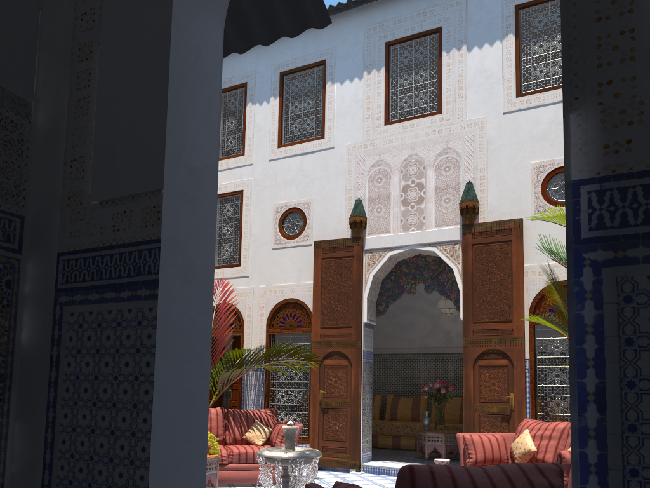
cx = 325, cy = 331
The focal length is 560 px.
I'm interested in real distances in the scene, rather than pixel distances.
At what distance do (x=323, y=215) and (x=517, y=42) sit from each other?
261 centimetres

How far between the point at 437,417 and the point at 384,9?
4.68 meters

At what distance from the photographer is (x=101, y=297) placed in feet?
4.06

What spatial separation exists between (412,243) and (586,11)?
504cm

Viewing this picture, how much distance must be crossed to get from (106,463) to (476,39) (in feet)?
19.6

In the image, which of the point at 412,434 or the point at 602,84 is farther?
the point at 412,434

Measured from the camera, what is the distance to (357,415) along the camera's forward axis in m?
5.85

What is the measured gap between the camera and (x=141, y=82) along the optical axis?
1.24m

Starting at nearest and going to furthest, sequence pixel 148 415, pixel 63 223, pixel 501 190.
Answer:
1. pixel 148 415
2. pixel 63 223
3. pixel 501 190

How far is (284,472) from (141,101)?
2.64 m

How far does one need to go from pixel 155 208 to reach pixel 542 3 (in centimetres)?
580

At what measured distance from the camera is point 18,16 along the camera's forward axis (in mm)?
1393

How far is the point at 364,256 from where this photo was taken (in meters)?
6.07

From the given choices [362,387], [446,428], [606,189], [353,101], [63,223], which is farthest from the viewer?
[446,428]

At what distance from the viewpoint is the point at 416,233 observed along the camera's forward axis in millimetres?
5806

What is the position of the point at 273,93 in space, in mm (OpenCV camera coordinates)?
(-630, -2934, 6856)

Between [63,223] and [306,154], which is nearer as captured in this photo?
[63,223]

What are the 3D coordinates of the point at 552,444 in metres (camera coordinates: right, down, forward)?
(1.65, 0.81, 4.02)

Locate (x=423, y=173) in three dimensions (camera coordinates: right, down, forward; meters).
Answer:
(1.03, -1.67, 5.85)

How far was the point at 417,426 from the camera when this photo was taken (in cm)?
728

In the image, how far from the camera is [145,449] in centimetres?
113

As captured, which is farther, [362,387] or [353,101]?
[353,101]

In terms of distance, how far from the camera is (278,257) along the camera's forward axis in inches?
260
